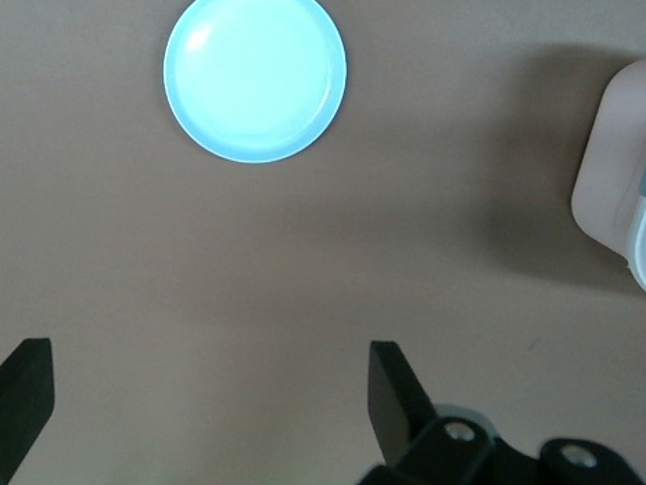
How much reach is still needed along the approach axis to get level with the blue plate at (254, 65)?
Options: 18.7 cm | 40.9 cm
40.9 cm

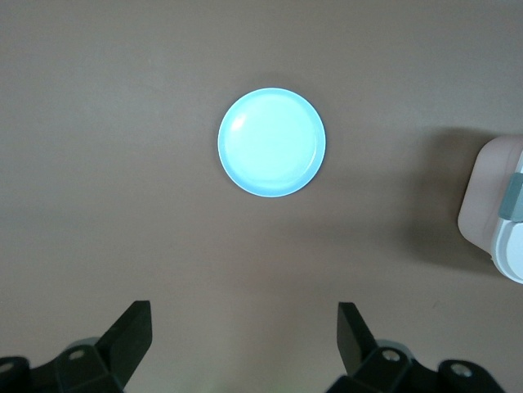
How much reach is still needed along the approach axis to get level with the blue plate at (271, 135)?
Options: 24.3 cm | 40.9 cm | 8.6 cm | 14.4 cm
40.9 cm

